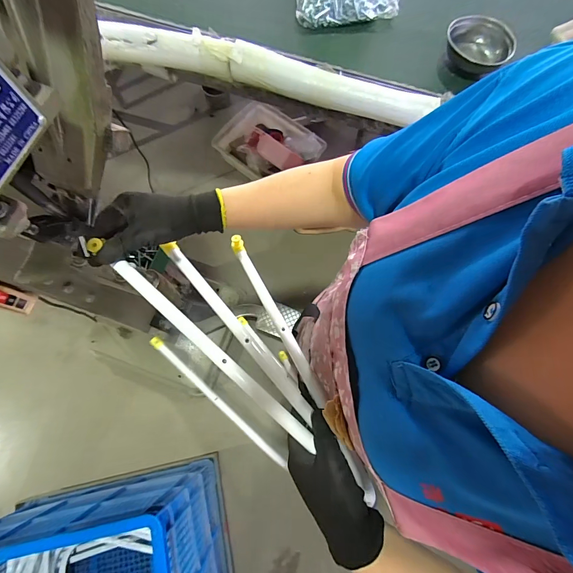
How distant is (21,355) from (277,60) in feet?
4.97

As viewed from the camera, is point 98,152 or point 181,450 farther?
point 181,450

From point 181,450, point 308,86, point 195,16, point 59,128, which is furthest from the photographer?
point 181,450

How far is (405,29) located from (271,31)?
34.5cm

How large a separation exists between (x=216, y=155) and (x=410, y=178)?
1.79m

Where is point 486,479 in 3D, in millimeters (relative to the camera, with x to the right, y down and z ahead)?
(111, 107, 179)

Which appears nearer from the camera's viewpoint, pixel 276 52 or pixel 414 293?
pixel 414 293

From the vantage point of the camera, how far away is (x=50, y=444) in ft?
4.48

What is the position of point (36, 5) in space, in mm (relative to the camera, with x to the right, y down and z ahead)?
(-166, -187, 218)

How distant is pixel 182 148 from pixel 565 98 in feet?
6.43

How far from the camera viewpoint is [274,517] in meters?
1.26

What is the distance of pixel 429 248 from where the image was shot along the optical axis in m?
0.22

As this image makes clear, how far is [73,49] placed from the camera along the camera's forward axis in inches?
9.14

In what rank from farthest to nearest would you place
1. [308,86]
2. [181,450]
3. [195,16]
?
[181,450]
[195,16]
[308,86]

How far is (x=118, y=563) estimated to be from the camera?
1.13 meters

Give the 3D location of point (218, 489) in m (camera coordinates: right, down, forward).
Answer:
(-0.245, 0.734, 1.174)

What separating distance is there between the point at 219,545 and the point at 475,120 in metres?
1.34

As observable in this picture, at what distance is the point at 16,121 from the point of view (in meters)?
0.21

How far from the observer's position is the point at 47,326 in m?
1.42

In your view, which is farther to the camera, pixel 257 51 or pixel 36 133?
pixel 257 51

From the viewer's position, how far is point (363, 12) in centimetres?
82.5

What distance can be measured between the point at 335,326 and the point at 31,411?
1626 millimetres

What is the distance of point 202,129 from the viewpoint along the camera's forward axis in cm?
190.0
